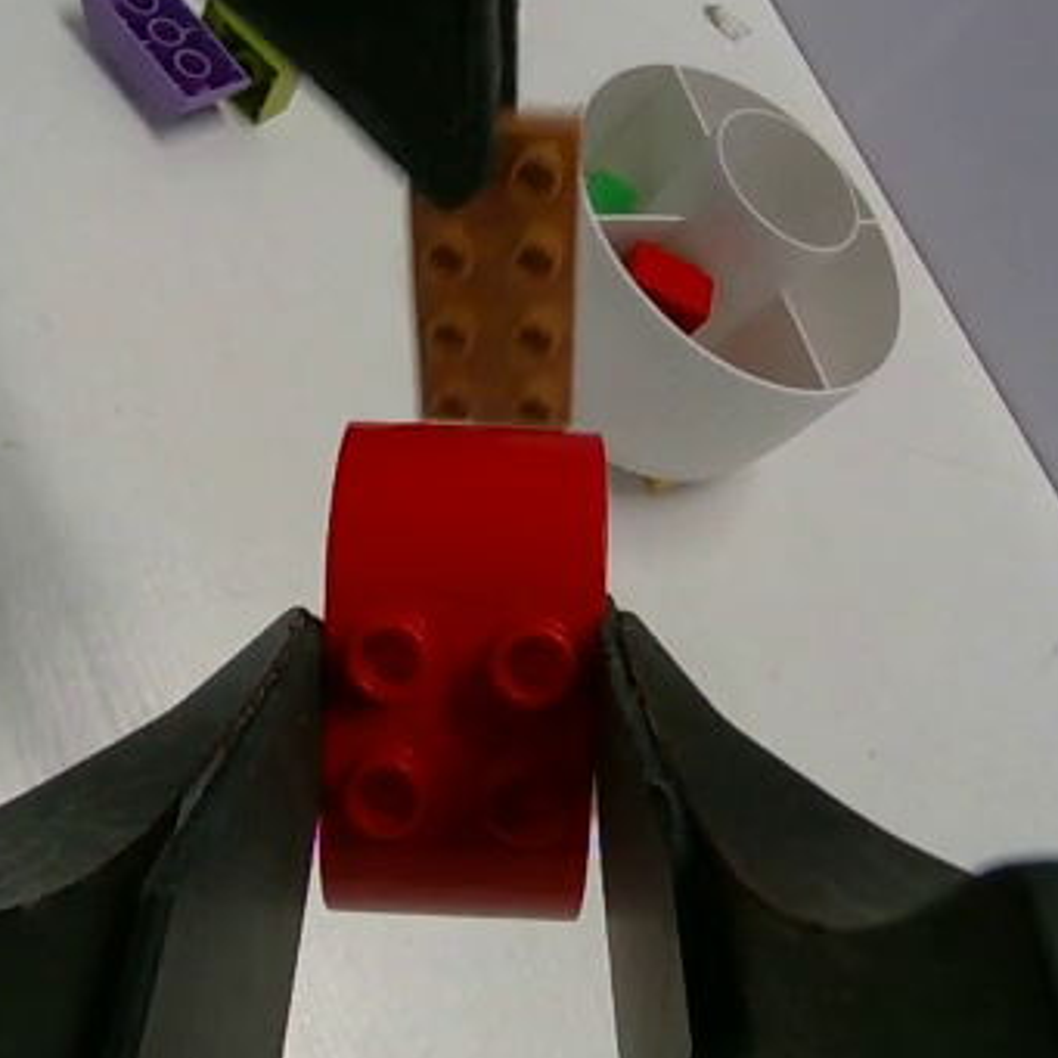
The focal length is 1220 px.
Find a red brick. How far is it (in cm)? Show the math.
Position in the image: (466, 547)
Endpoints: (452, 915), (472, 425)
Size in the image = √((472 − 452)² + (915 − 425)²) = 490 px
Actual size ≈ 5.7 cm
Depth = focal length × actual size ÷ size in the image = 1220 × 5.7 ÷ 490 = 14.2 cm
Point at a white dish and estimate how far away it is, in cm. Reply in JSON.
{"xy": [674, 401], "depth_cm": 42.8}
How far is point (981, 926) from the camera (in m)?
0.036
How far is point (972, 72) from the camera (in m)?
0.628
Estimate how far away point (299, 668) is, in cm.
12.8
